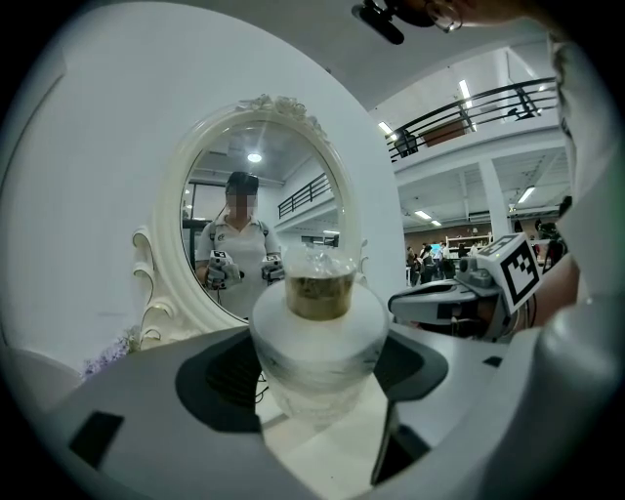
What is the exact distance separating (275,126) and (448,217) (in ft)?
19.24

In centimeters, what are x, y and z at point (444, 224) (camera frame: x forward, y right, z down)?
(393.6, 444.8, -81.4)

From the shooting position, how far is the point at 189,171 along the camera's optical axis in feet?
0.75

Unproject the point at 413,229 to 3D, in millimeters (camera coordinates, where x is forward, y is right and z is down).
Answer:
(4156, 3236, -618)

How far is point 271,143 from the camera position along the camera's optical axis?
1.249ft

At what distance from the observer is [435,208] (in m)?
3.50

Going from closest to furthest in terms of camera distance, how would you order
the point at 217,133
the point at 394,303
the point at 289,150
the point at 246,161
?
the point at 394,303, the point at 217,133, the point at 246,161, the point at 289,150

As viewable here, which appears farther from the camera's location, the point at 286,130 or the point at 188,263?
the point at 286,130

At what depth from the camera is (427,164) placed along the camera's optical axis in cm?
193.1

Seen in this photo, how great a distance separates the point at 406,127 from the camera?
222.5cm

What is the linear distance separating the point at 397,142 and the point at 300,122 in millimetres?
3389

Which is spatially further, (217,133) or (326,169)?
(326,169)

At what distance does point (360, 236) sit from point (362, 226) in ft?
0.32

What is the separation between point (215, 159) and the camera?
0.28 metres

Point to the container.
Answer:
[318, 327]

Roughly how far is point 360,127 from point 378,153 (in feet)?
0.63

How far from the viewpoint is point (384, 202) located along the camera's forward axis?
2.367ft

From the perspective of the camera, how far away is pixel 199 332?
0.21 m
